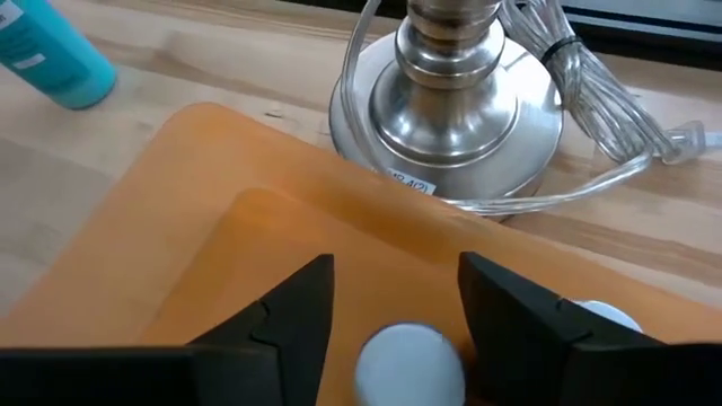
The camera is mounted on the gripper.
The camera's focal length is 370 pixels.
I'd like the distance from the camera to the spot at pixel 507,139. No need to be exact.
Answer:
It's about 0.18 metres away.
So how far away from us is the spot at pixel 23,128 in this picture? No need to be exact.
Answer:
Close to 0.28 metres.
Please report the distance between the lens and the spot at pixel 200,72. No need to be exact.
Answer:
Estimated at 0.28 metres.
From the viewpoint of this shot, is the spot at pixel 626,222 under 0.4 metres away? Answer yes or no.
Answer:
Yes.
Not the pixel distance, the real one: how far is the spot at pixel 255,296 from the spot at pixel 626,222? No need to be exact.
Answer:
About 0.21 metres apart.
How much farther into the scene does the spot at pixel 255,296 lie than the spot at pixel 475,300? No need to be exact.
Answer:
Around 0.11 metres, I think.
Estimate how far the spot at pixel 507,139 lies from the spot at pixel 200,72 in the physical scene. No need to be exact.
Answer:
approx 0.23 metres
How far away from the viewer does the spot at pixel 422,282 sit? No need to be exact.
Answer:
Maybe 0.20 metres.
